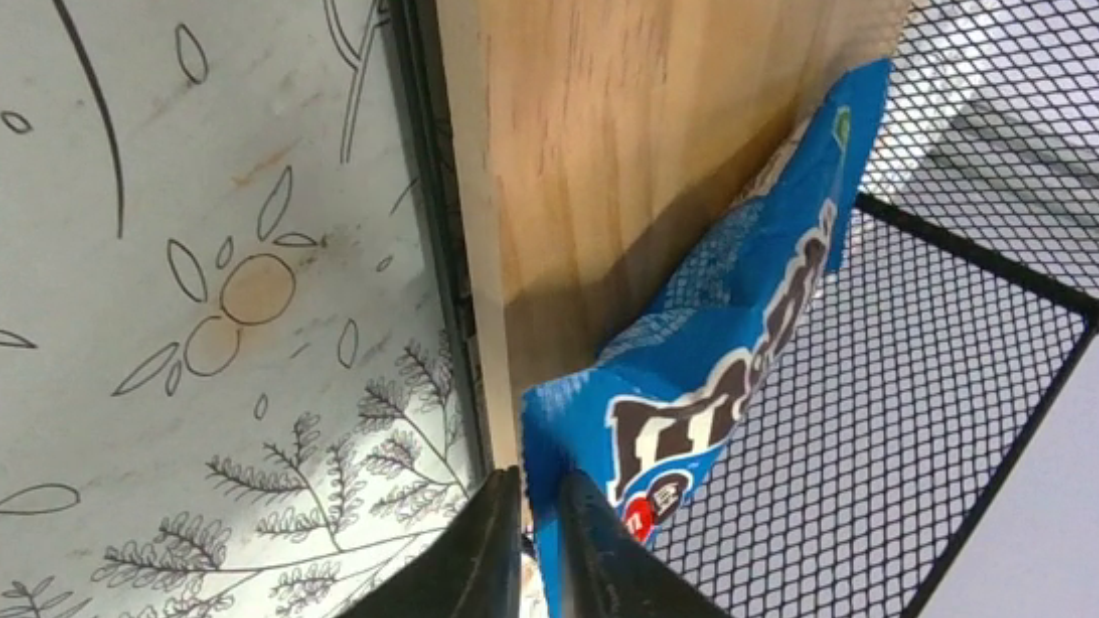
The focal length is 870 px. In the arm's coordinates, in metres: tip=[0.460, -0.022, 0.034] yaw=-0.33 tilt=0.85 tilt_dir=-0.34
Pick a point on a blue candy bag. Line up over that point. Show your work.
Blue candy bag: pixel (631, 423)
Where the gripper would land: (408, 385)
Offset right in the image ≈ 0.020 m
Offset up in the image ≈ 0.000 m
Image right, in the arm's axes = (cos(yaw), sin(yaw)) = (cos(-0.33), sin(-0.33)) = (0.946, -0.324)
Image up, in the arm's axes = (-sin(yaw), cos(yaw)) = (0.324, 0.946)
Move = offset right × image right + offset up × image up = 0.020 × (0.946, -0.324) + 0.000 × (0.324, 0.946) = (0.019, -0.006) m
New position = tip + move = (0.460, -0.022) + (0.019, -0.006) = (0.479, -0.028) m
Distance to move = √(0.019² + (-0.006)²) = 0.01992 m
Lined up to begin with (within 0.02 m)? 0.01992 < 0.02, so yes
